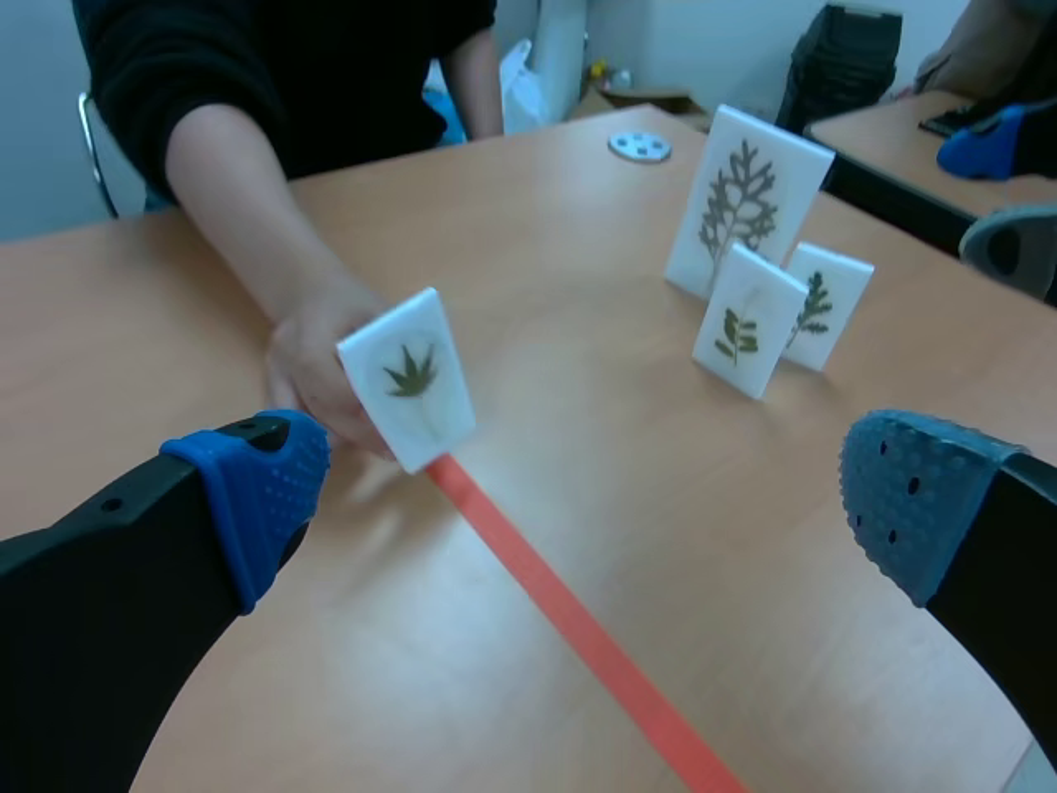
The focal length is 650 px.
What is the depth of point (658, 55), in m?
2.17
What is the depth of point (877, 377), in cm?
51.7
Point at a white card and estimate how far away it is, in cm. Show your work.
Location: (402, 364)
Endpoints: (367, 411), (459, 358)
Size in the image = sqrt((459 - 367)^2 + (411 - 358)^2) = 106 px
Actual size: about 5.7 cm
Depth = focal length * actual size / size in the image = 650 * 5.7 / 106 = 35.0 cm
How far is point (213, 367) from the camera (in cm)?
43.9
